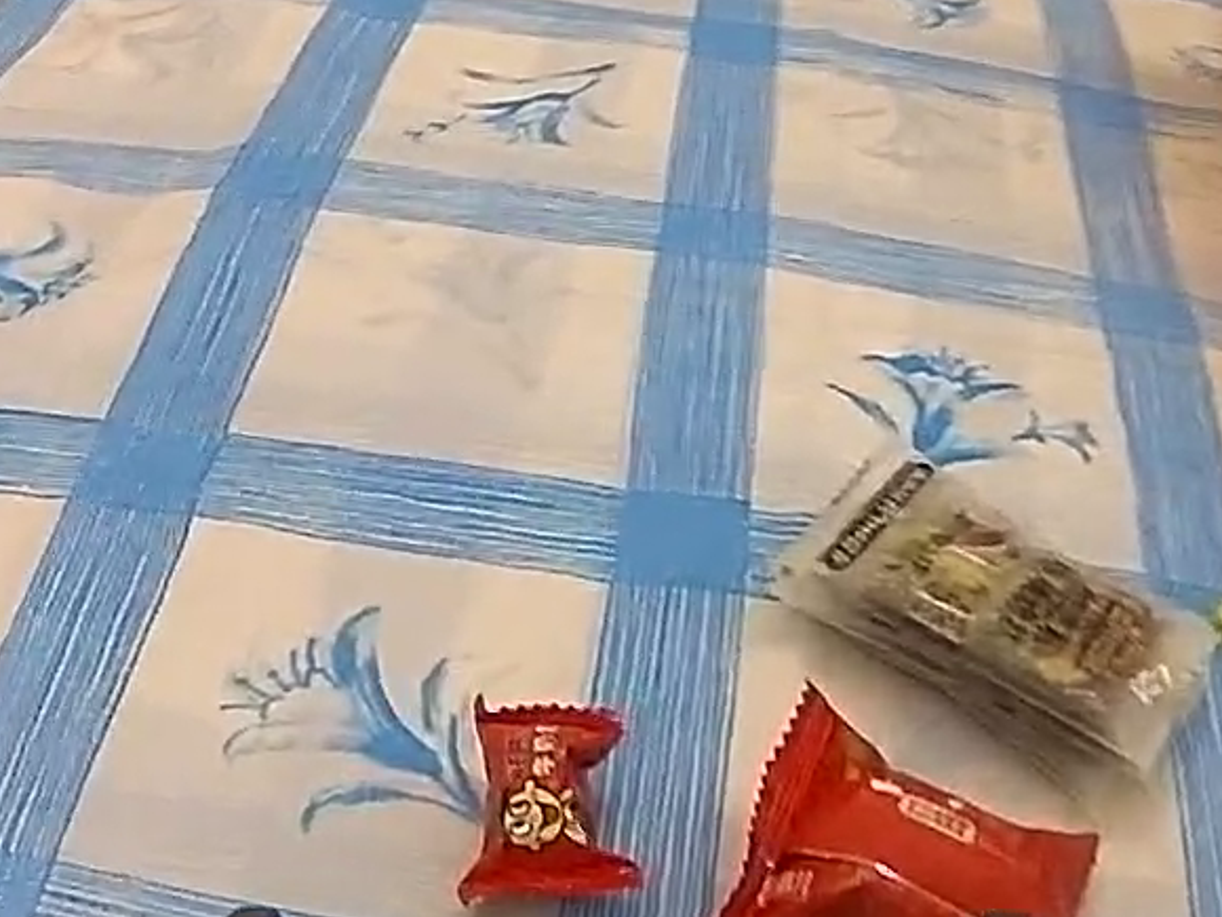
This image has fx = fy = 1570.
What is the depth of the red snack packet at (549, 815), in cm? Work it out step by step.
Real size ≈ 3.5 cm
Opposite edges: (549, 707), (549, 896)
Size in pixels = 896 − 707 = 189 px
Depth = focal length × real size ÷ size in pixels = 1570 × 3.5 ÷ 189 = 29.1 cm
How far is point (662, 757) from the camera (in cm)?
30.4
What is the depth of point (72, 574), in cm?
31.9
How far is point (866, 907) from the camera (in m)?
0.258
